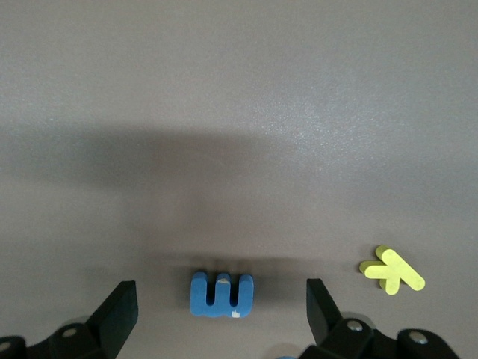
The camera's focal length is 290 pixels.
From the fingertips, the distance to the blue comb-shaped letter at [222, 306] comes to 0.014 m.
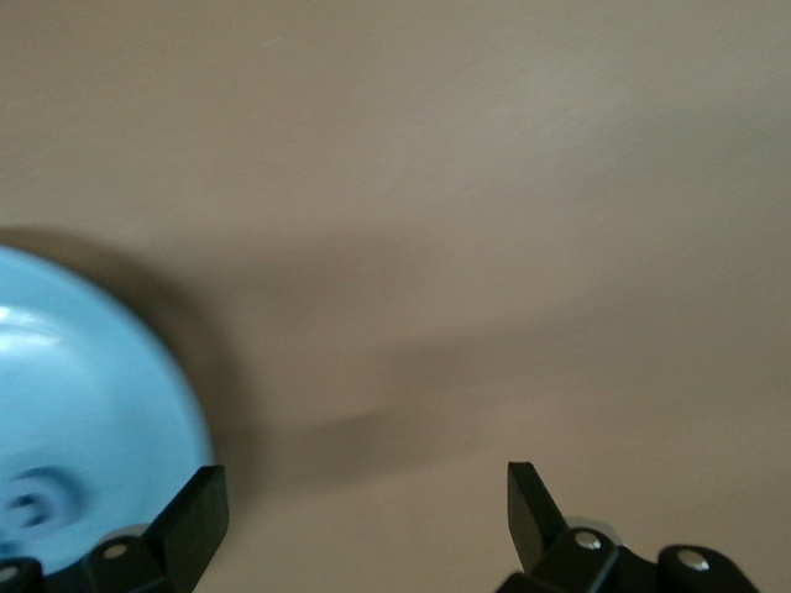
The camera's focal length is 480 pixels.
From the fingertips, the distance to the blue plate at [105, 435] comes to 0.134 m.
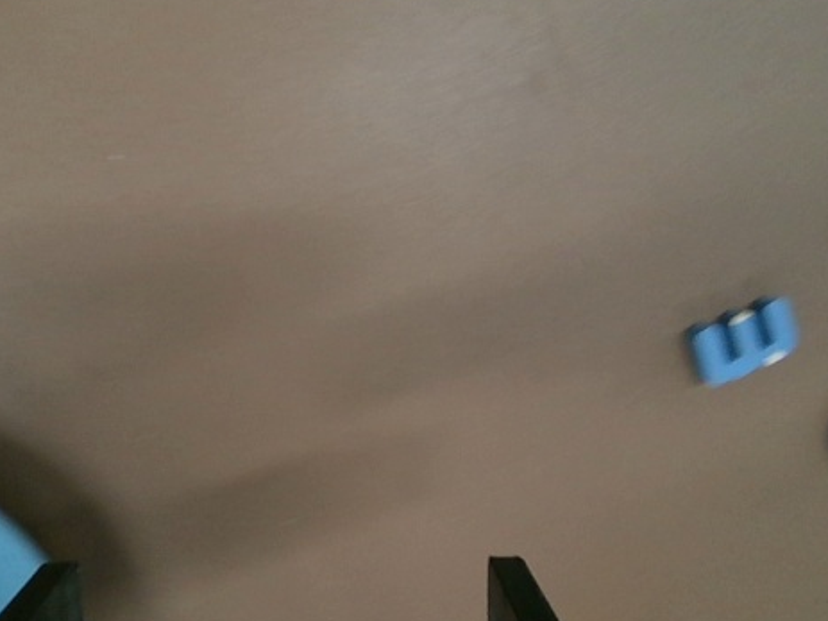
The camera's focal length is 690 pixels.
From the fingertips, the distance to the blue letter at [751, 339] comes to 0.205 m.
